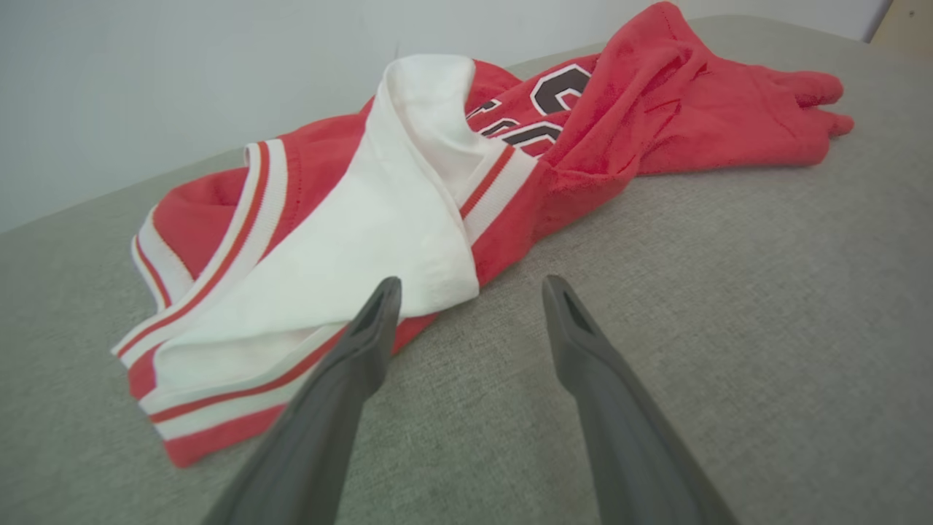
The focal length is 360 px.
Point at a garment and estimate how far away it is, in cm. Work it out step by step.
Pixel: (416, 188)
Edge pixels: (399, 60), (501, 270)
Size in pixels = √((501 - 399)² + (270 - 60)²) = 233 px
Real size ≈ 9.3 cm
Depth = focal length × real size / size in pixels = 360 × 9.3 / 233 = 14.4 cm
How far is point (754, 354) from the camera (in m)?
0.131
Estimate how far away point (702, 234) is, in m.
0.166
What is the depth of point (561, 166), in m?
0.150
